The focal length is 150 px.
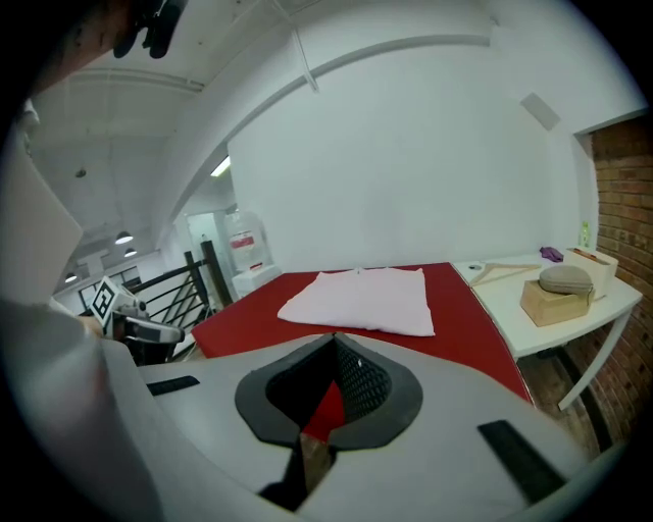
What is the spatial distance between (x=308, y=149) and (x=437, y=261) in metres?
1.029

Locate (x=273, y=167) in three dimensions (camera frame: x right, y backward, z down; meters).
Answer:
(-0.435, -1.005, -0.685)

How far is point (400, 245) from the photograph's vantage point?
817 mm

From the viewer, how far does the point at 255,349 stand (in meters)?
0.424

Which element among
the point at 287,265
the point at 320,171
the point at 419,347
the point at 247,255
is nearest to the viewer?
the point at 419,347

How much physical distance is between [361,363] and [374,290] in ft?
1.874

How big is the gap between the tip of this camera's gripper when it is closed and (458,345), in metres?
0.379

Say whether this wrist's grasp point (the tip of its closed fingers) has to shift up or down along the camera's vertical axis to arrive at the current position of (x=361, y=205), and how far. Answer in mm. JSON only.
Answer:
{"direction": "up", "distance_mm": 364}

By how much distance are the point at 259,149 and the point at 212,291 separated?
2.219 meters

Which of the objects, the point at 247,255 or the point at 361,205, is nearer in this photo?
the point at 361,205

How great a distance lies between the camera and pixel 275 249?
1218 mm

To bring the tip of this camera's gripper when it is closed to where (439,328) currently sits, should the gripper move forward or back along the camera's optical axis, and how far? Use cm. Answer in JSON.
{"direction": "forward", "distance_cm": 24.0}

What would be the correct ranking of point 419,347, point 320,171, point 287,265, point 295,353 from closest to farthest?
point 295,353 → point 419,347 → point 320,171 → point 287,265

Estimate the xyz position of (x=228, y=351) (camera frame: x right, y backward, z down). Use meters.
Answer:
(-0.356, -0.421, 0.311)

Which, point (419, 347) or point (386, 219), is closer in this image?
point (419, 347)

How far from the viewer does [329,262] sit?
104.1 cm

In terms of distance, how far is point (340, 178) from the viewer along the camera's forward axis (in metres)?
0.845

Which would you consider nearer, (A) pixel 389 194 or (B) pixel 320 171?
(A) pixel 389 194

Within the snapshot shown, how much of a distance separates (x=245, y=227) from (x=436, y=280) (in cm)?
121.1

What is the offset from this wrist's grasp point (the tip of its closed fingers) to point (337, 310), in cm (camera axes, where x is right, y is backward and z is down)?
(2.3, -43.6, 13.0)

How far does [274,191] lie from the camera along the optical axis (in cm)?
106.0

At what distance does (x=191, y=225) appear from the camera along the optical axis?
112.73 inches

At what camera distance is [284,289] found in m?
0.901

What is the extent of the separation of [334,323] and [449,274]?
1.806 ft

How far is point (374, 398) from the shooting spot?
0.065 m

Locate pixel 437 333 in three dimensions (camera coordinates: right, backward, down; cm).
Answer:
(27.0, -33.3, 19.2)

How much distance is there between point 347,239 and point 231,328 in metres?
0.774
